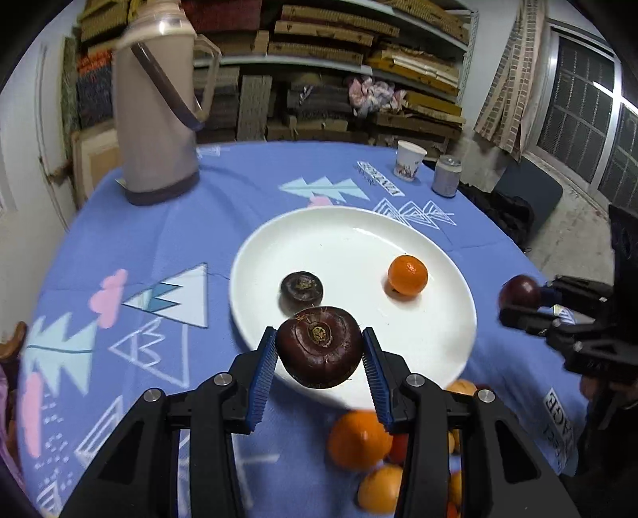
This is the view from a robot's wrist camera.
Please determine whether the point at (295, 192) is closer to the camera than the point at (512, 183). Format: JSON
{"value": true}
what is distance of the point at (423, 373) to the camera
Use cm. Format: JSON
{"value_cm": 19.9}
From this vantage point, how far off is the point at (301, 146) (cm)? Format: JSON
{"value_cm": 60.2}
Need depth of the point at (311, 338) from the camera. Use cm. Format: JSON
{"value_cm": 11.0}
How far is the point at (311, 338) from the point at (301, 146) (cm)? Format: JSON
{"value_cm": 61.6}
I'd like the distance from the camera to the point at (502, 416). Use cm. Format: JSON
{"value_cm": 5.1}
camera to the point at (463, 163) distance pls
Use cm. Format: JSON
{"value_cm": 146.6}
